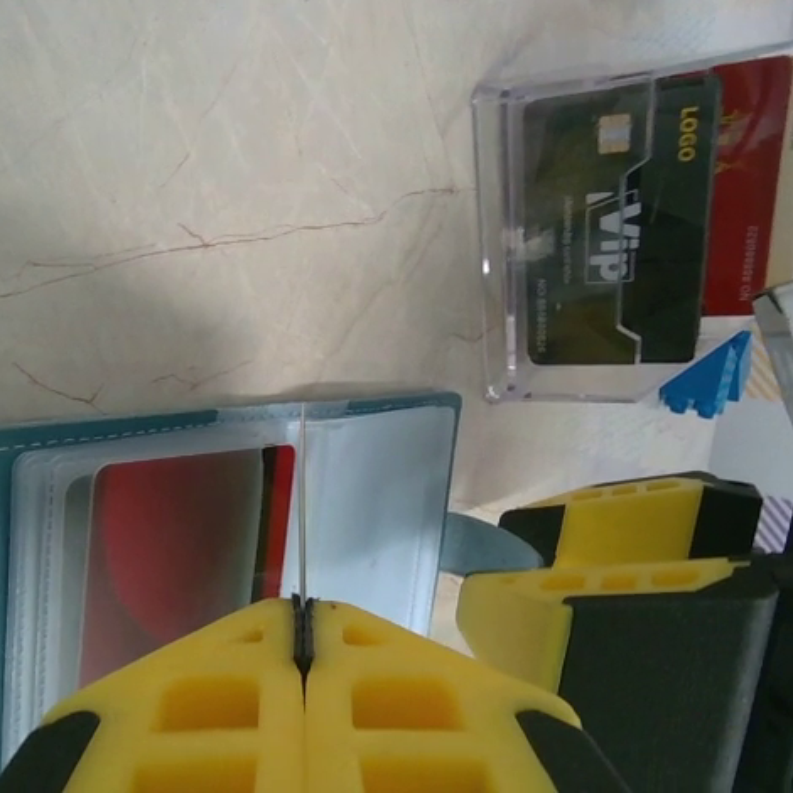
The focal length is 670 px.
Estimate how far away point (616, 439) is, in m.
0.365
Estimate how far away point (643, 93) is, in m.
0.193
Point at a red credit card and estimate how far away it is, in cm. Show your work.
Pixel: (758, 83)
Opposite edges: (742, 314), (754, 60)
Size in the image = sqrt((754 - 742)^2 + (314 - 60)^2) = 254 px
Actual size: about 8.4 cm
Depth = focal length * actual size / size in the image = 670 * 8.4 / 254 = 22.2 cm
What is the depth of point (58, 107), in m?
0.109
